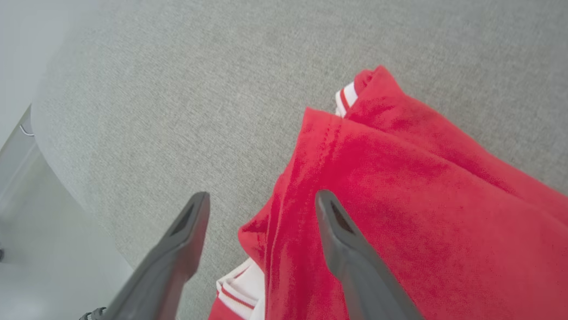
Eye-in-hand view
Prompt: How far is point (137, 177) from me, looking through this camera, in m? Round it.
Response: 0.22

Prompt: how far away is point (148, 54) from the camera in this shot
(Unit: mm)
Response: 245

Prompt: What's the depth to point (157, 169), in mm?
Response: 214

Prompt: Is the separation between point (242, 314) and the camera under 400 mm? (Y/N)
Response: Y.

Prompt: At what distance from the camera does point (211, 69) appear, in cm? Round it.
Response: 21

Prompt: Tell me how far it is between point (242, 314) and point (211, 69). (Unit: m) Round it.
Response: 0.18

